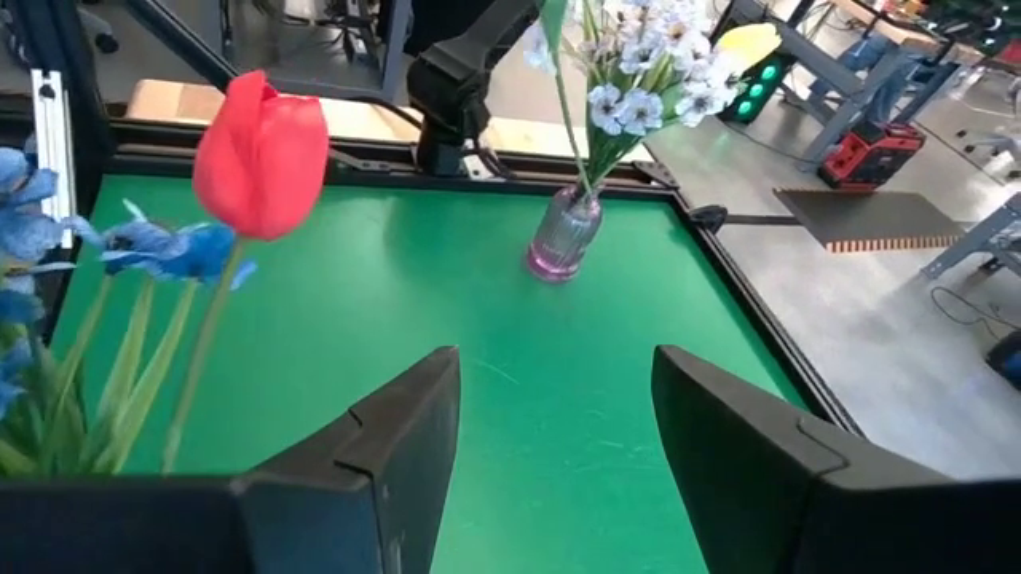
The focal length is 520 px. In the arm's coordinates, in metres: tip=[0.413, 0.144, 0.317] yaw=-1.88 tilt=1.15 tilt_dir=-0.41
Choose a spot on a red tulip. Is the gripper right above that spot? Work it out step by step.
Red tulip: at (262, 152)
Where the gripper would land: below the picture
Error right in the picture ≈ -0.084 m
Error up in the picture ≈ 0.072 m
Picture right, in the arm's axes = (cos(yaw), sin(yaw)) = (cos(-1.88), sin(-1.88)) = (-0.304, -0.953)
Picture up, in the arm's axes = (-sin(yaw), cos(yaw)) = (0.953, -0.304)
Move = error right · picture right + error up · picture up = -0.084 · (-0.304, -0.953) + 0.072 · (0.953, -0.304) = (0.094, 0.058) m
New position = tip + move = (0.413, 0.144) + (0.094, 0.058) = (0.507, 0.202) m
Length of the move = √(0.094² + 0.058²) = 0.110 m
Lined up (within 0.02 m)? 0.110 ≥ 0.02, so no
